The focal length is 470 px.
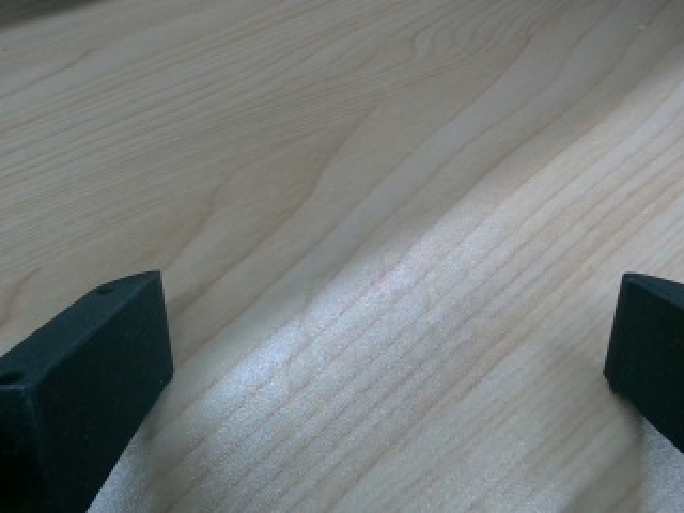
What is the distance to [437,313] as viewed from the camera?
0.467 feet

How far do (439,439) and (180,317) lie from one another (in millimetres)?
83

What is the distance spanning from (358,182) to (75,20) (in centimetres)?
16.4

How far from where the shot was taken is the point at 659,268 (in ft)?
0.498

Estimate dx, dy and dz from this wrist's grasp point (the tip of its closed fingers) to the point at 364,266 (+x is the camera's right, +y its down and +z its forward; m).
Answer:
(-0.003, -0.004, 0.037)

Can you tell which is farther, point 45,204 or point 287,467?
point 45,204

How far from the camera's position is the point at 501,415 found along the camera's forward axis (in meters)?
0.127

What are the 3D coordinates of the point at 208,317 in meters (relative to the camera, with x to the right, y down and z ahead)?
(-0.040, 0.018, 0.141)

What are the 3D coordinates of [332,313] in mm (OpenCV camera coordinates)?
(-3, 17, 142)

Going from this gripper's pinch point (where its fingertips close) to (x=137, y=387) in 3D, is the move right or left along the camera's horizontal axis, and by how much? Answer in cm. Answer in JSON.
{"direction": "left", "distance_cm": 4.8}

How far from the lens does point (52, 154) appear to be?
17.4 centimetres

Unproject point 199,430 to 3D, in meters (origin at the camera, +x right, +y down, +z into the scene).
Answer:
(-0.038, 0.047, 0.124)

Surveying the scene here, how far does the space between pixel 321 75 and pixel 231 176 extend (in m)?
0.066

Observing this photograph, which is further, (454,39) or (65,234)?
(454,39)

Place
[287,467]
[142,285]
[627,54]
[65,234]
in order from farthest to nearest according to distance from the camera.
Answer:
[627,54] → [65,234] → [287,467] → [142,285]

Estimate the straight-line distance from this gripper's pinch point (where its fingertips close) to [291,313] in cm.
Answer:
4.0

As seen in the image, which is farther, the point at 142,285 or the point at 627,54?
the point at 627,54

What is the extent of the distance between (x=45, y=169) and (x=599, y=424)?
201 millimetres

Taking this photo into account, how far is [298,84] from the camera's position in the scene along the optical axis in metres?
0.197

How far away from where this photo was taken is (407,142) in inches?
7.05

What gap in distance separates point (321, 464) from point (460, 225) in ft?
0.290

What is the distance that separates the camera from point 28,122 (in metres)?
0.183

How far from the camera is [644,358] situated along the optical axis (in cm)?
9.0

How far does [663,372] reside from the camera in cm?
8.5

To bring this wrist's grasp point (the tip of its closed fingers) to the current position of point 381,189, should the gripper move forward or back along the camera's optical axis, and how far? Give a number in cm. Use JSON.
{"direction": "forward", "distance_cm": 5.3}

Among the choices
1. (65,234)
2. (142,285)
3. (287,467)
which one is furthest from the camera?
(65,234)

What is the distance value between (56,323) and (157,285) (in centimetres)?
2.1
